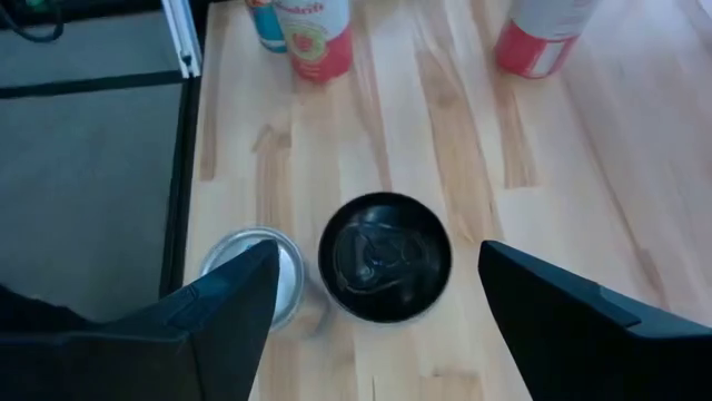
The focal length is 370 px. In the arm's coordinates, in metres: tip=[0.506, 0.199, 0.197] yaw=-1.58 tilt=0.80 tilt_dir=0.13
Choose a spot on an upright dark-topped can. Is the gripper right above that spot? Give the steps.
Upright dark-topped can: pixel (384, 258)
Spot straight below the gripper: (394, 287)
Gap right in the image ≈ -0.003 m
Gap up in the image ≈ 0.011 m
Image right, in the arm's axes = (cos(yaw), sin(yaw)) = (cos(-1.58), sin(-1.58)) = (-0.009, -1.000)
Image up, in the arm's axes = (-sin(yaw), cos(yaw)) = (1.000, -0.009)
Move = gap right * image right + gap up * image up = -0.003 * (-0.009, -1.000) + 0.011 * (1.000, -0.009) = (0.011, 0.003) m
New position = tip + move = (0.506, 0.199) + (0.011, 0.003) = (0.517, 0.202) m
Length of the move = sqrt(0.011^2 + 0.003^2) = 0.011 m
Lined up (within 0.02 m)? 0.011 < 0.02, so yes
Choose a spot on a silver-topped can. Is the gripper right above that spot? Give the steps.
Silver-topped can: pixel (290, 279)
Spot straight below the gripper: (394, 287)
Gap right in the image ≈ -0.049 m
Gap up in the image ≈ 0.009 m
Image right, in the arm's axes = (cos(yaw), sin(yaw)) = (cos(-1.58), sin(-1.58)) = (-0.009, -1.000)
Image up, in the arm's axes = (-sin(yaw), cos(yaw)) = (1.000, -0.009)
Move = gap right * image right + gap up * image up = -0.049 * (-0.009, -1.000) + 0.009 * (1.000, -0.009) = (0.009, 0.049) m
New position = tip + move = (0.506, 0.199) + (0.009, 0.049) = (0.515, 0.248) m
Length of the move = sqrt(0.009^2 + 0.049^2) = 0.050 m
Lined up (within 0.02 m)? 0.050 >= 0.02, so no
